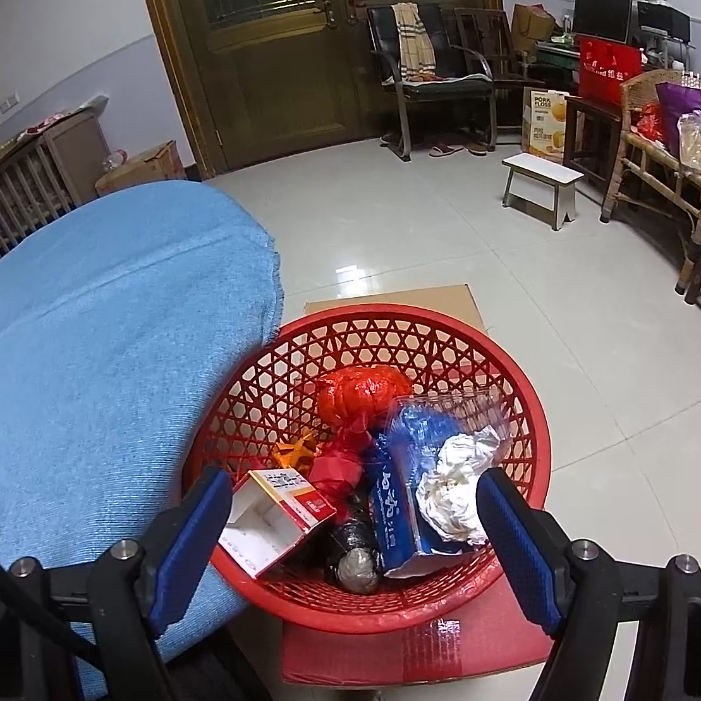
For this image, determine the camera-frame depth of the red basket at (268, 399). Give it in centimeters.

around 34.0 centimeters

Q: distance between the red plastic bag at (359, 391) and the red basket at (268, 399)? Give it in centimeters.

around 8.5 centimeters

